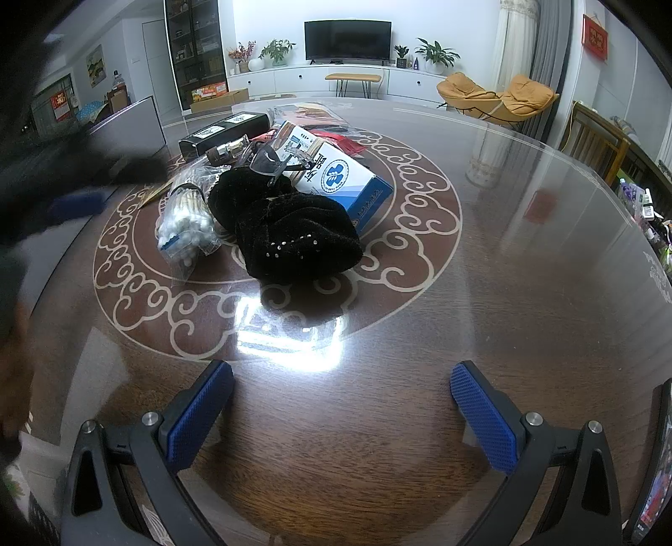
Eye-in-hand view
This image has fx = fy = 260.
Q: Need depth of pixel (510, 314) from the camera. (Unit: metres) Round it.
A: 0.13 metres.
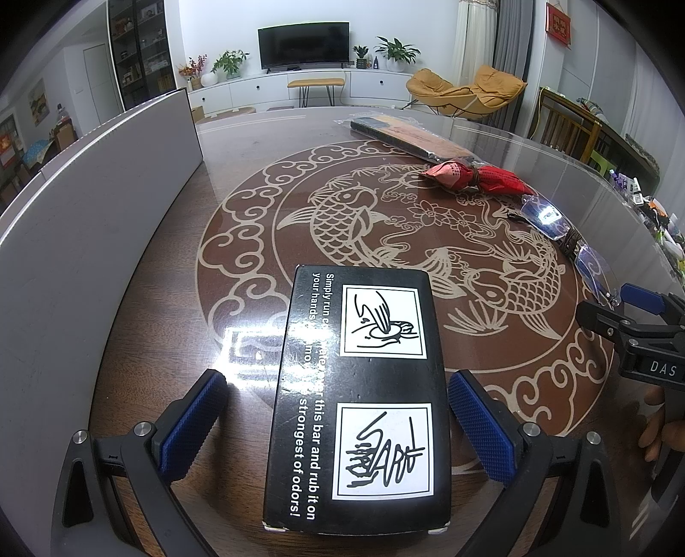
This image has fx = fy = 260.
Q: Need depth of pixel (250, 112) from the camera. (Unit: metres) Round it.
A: 2.24 metres.
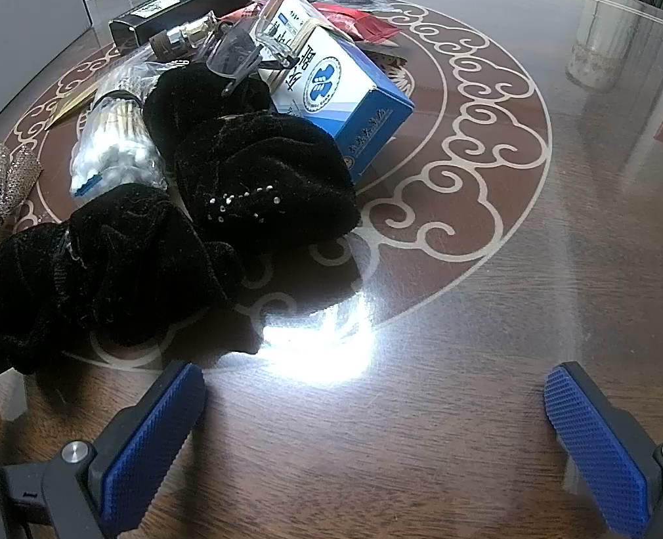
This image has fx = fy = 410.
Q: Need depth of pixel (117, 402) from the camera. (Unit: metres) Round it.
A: 0.12 metres.
